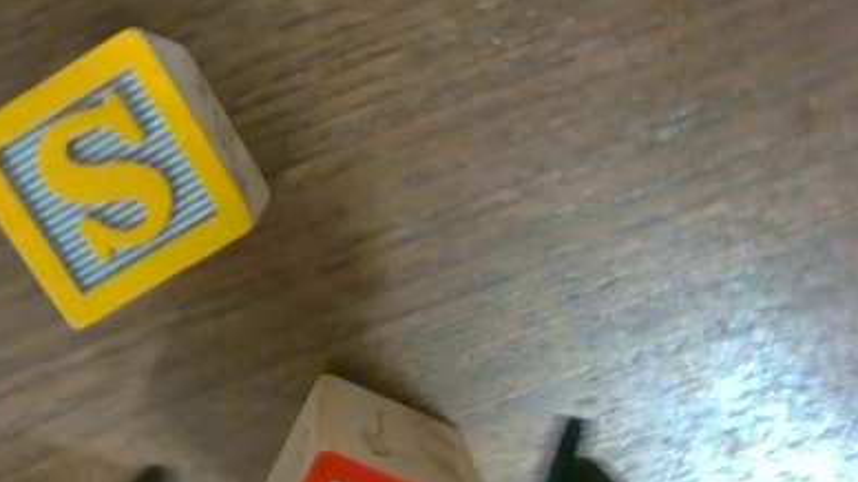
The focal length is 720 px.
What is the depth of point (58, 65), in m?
0.122
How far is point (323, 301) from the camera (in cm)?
13.1
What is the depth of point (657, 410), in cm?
13.5
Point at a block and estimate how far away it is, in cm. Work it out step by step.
Pixel: (107, 166)
Edge pixels: (53, 76), (176, 273)
Apparent span = sqrt((176 - 53)^2 + (273 - 76)^2) = 232 px
Real span: about 3.0 cm
Depth = focal length * real span / apparent span = 720 * 3.0 / 232 = 9.3 cm
